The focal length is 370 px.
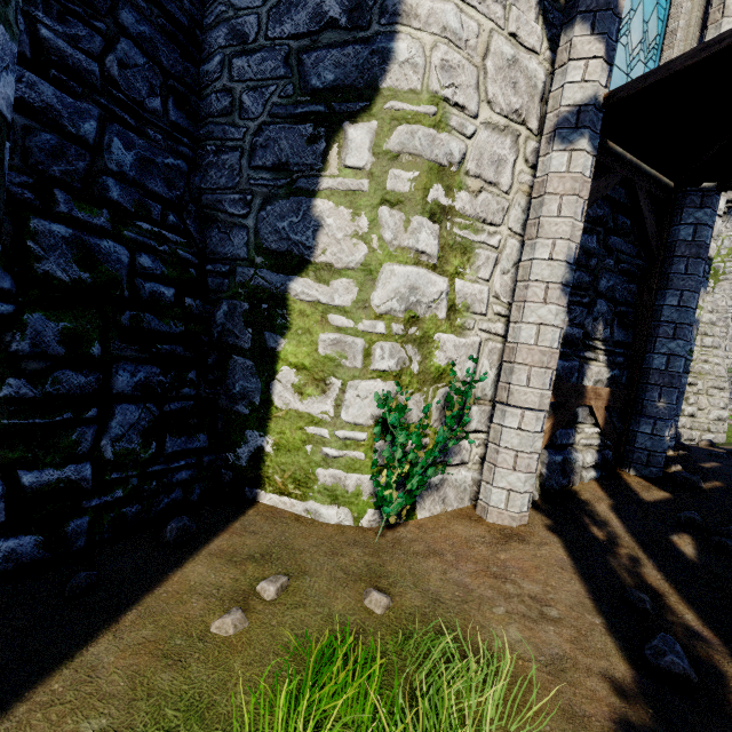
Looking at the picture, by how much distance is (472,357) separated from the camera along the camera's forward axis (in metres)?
4.14

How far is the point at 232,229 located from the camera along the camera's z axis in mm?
4418

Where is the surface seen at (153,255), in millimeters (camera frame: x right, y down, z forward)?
(-2278, -1185, 3930)

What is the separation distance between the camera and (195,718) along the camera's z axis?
190 cm

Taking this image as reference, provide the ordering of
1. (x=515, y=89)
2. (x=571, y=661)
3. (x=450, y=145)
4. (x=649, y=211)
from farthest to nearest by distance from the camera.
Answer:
(x=649, y=211), (x=515, y=89), (x=450, y=145), (x=571, y=661)

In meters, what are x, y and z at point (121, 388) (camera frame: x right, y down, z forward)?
(-2.27, 0.21, 3.41)

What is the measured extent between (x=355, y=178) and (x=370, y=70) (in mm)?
1122

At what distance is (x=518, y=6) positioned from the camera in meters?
4.13

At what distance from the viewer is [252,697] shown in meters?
1.87

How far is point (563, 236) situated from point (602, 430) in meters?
3.16

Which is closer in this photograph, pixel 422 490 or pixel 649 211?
pixel 422 490

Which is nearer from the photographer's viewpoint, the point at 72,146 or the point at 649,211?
the point at 72,146

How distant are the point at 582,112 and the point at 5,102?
16.8 ft

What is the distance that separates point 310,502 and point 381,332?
2084 mm

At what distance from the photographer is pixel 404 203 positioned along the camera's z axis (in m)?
3.89

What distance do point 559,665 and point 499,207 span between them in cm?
440

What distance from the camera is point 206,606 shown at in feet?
8.71

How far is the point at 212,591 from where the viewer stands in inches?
111

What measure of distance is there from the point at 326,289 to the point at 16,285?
103 inches

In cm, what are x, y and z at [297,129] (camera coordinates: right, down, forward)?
(-77, -266, 412)

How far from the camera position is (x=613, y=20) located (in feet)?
13.1

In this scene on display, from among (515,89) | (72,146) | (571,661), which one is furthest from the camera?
(515,89)

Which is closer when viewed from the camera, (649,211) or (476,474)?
(476,474)
